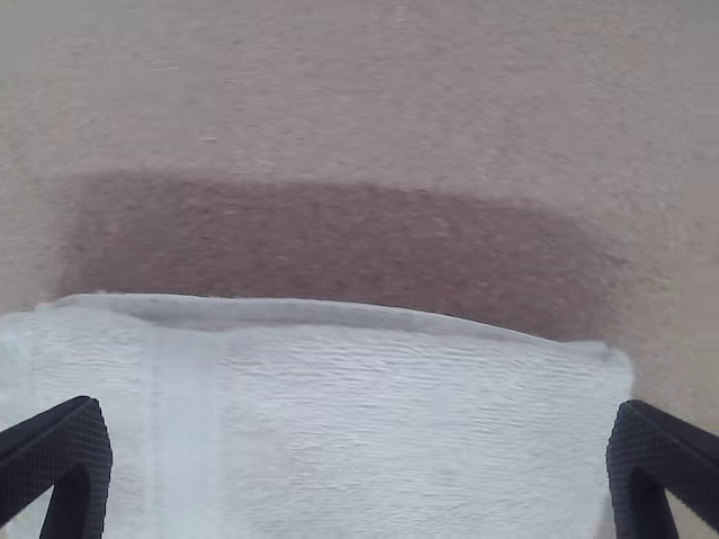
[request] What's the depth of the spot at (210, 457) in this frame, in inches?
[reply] 7.7 inches.
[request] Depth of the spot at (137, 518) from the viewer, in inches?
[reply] 7.6 inches.
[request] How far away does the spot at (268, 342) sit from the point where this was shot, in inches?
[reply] 7.7 inches.
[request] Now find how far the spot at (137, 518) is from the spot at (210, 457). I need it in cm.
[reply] 4.0 centimetres.
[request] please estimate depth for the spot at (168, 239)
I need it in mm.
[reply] 224 millimetres.
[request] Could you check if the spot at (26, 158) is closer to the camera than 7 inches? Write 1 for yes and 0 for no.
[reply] 0
